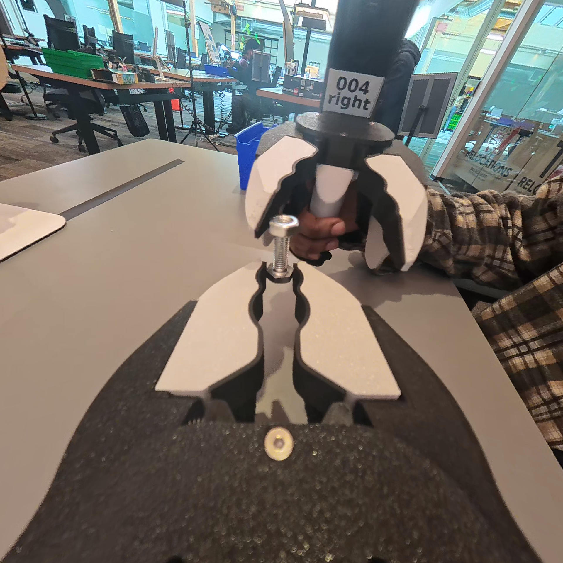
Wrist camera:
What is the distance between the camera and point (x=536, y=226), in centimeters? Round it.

31cm.

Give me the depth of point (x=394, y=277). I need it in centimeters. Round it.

35cm.

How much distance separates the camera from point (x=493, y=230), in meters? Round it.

0.33m.

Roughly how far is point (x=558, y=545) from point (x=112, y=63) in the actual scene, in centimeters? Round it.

357cm.

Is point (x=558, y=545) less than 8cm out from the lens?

No.

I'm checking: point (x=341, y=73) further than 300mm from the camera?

No.

